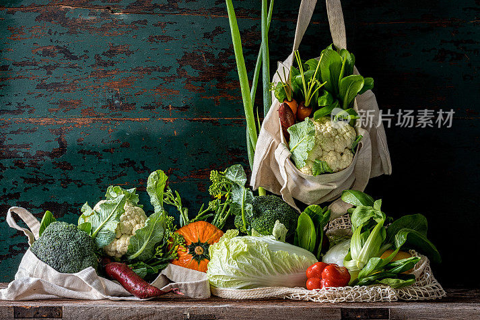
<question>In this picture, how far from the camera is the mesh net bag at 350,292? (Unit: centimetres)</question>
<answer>154 cm</answer>
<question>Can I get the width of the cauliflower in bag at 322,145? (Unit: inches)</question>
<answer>7 in</answer>
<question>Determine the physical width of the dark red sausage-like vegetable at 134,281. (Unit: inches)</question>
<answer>2 in</answer>
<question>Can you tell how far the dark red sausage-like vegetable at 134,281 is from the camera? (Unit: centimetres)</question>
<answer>159 cm</answer>
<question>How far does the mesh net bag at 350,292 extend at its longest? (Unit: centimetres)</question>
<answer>54 cm</answer>
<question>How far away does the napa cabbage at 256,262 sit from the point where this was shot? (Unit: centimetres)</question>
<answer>159 cm</answer>
